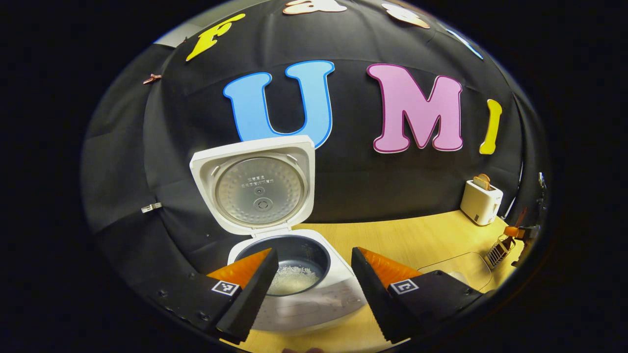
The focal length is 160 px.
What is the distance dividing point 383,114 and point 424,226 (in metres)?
0.52

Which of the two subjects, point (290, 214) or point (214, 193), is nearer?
point (214, 193)

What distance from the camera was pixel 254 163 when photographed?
28.2 centimetres

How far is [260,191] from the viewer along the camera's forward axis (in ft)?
1.05

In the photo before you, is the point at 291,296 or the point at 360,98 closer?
the point at 291,296

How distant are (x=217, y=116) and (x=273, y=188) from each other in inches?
13.85

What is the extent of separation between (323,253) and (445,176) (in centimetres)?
53.2

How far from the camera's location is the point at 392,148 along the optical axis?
1.362ft

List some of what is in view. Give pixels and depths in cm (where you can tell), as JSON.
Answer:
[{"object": "container", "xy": [461, 272]}, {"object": "slatted holder", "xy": [499, 251]}, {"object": "white rice cooker", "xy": [314, 299], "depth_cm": 19.2}]

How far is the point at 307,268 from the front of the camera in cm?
35.7

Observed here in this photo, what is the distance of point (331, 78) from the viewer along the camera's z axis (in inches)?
13.14

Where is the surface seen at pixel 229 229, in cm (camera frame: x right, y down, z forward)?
(-20.4, 13.6, 32.4)

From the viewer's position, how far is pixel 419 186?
47.9 cm

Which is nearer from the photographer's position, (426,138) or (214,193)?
(214,193)

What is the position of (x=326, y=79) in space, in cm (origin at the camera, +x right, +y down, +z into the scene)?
(3.1, -30.1, 33.5)

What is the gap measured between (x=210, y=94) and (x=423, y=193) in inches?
34.09

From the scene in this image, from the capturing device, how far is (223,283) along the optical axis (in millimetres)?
65

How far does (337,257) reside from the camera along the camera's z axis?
0.28 meters
